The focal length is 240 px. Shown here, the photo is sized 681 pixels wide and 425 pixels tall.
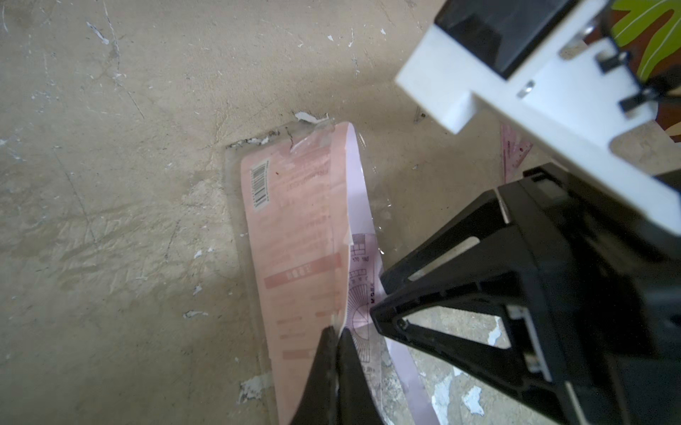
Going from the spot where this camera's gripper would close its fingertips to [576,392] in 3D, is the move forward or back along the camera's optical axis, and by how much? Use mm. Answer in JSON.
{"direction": "back", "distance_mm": 19}

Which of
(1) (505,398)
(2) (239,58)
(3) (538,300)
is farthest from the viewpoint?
(2) (239,58)

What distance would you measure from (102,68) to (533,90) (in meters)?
0.27

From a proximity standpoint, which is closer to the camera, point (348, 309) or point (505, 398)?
point (348, 309)

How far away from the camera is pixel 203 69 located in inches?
7.81

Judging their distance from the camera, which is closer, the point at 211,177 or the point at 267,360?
the point at 267,360

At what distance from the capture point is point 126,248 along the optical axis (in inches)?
5.49

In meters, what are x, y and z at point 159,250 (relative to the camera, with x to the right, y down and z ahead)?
(-0.107, 0.023, 0.143)

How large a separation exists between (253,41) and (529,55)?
23.1 cm

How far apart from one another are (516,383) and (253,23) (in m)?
0.31

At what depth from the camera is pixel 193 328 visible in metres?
0.13

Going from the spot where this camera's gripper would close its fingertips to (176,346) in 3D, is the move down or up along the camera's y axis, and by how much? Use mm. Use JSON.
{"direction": "down", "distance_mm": 19}

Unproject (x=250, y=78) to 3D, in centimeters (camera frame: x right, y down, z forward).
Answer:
(-7.6, -10.6, 20.7)

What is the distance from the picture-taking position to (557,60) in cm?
7.7

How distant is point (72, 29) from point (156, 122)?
0.10 m

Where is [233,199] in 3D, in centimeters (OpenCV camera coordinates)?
(-7.2, -0.6, 16.5)

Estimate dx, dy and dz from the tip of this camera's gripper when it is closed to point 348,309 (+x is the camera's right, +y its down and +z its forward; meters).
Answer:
(0.006, 0.005, 0.046)

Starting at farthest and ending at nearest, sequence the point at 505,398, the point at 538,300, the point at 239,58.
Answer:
the point at 239,58, the point at 505,398, the point at 538,300

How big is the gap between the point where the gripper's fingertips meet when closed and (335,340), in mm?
12

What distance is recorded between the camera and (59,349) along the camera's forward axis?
4.63 inches

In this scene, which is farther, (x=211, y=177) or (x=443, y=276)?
(x=211, y=177)

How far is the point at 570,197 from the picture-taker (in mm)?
92

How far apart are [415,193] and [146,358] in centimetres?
20.5

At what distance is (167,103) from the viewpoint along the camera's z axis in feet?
0.59

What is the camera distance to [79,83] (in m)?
0.17

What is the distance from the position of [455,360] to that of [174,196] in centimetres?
18.3

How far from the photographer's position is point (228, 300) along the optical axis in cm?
14.3
